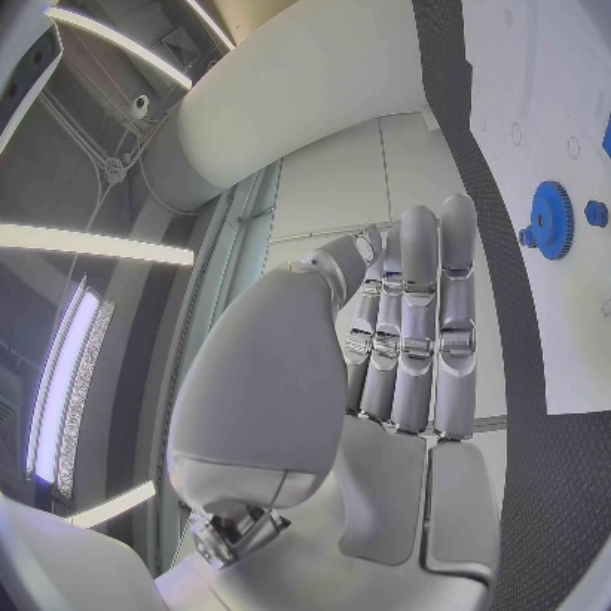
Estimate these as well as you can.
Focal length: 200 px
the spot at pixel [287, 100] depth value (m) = 1.0
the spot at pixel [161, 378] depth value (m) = 1.2
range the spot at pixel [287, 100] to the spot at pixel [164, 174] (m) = 1.1
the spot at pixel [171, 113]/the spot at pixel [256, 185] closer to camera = spot at pixel [171, 113]
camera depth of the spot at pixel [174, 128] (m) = 1.1
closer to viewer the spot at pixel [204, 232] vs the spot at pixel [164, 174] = spot at pixel [164, 174]
